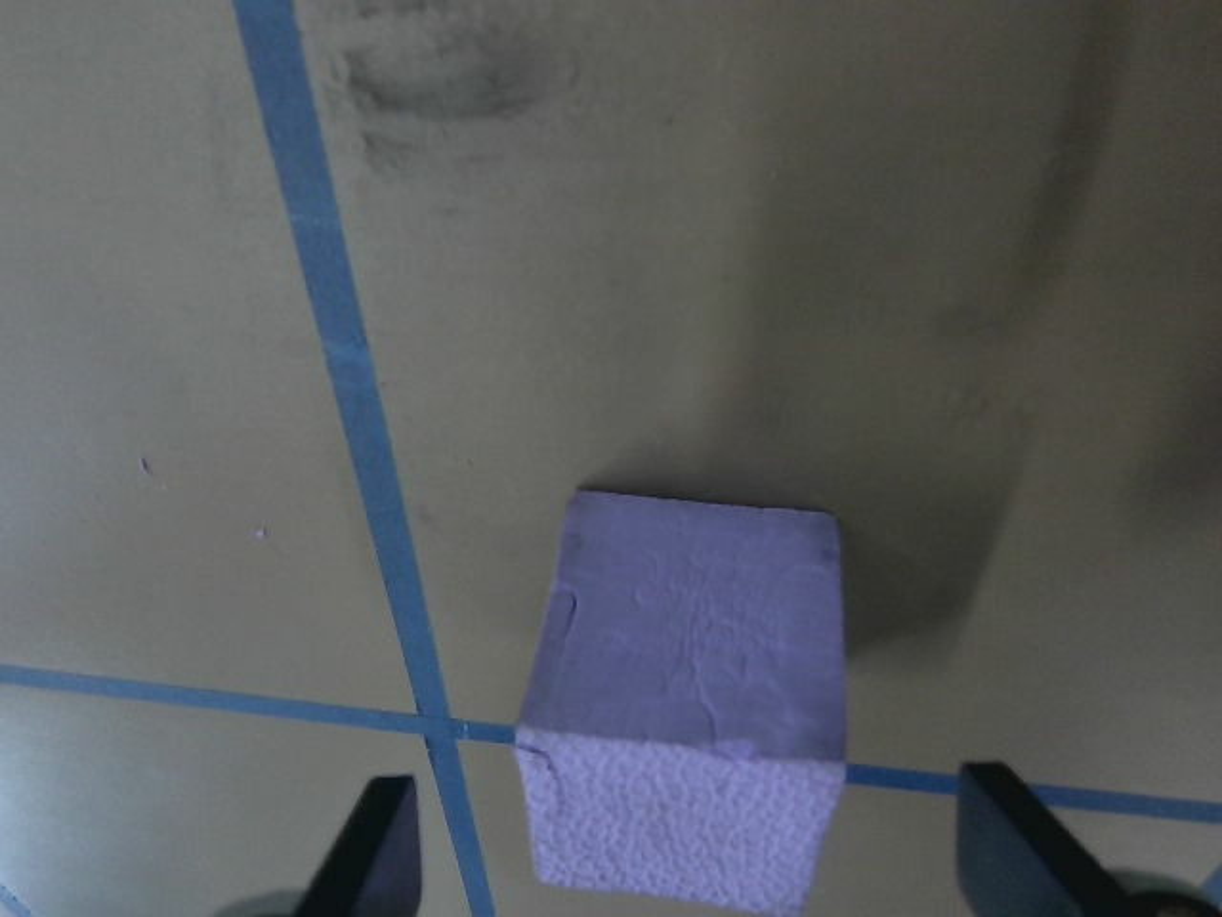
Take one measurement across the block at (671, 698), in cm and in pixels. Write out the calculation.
Physical span ≈ 5.5 cm
Edge pixels: (530, 681), (844, 720)
Span in pixels = √((844 - 530)² + (720 - 681)²) = 316 px
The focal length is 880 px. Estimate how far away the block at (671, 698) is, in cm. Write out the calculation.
Depth = focal length × physical span / span in pixels = 880 × 5.5 / 316 = 15.3 cm
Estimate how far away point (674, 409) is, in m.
0.179
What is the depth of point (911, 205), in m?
0.146
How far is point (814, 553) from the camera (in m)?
0.182
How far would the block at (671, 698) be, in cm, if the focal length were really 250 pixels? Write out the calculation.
Depth = focal length × physical span / span in pixels = 250 × 5.5 / 316 = 4.4 cm
